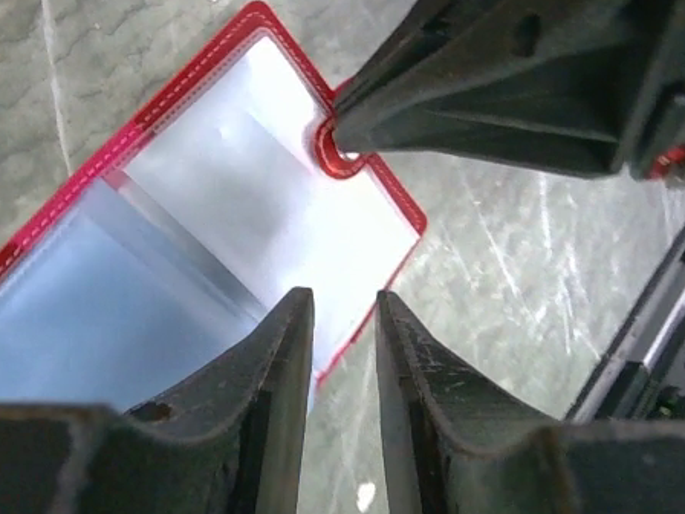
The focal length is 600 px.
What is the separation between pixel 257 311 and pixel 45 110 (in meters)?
0.081

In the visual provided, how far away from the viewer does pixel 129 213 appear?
160 millimetres

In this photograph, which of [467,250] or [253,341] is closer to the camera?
[253,341]

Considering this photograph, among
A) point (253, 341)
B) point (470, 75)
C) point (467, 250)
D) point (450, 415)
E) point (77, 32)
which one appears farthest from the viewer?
point (467, 250)

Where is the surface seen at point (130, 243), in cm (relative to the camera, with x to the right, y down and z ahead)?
(-5.5, -0.3, 15.6)

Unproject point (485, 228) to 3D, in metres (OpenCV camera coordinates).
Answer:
(0.064, -0.013, 0.267)

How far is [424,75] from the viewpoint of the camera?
14.3 cm

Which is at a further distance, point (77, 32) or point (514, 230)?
point (514, 230)

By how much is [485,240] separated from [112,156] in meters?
0.167

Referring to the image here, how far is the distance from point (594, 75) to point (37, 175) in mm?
139

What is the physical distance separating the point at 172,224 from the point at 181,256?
0.46 inches

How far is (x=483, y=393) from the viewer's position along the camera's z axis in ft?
0.272

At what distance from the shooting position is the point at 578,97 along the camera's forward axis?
0.472 ft

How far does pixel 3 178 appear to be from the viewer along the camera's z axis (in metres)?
0.146

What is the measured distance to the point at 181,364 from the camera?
0.542ft

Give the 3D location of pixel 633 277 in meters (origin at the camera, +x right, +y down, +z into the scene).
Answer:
(0.177, 0.012, 0.361)

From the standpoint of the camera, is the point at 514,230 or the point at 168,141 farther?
the point at 514,230

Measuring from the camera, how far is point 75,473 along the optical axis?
33mm

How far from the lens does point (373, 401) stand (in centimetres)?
22.7

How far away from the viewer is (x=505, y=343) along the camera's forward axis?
27.9 centimetres

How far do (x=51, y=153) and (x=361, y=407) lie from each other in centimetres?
13.6

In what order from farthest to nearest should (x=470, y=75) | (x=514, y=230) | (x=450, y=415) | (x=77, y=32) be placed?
(x=514, y=230), (x=77, y=32), (x=470, y=75), (x=450, y=415)

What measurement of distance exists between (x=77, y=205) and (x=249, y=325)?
0.060m
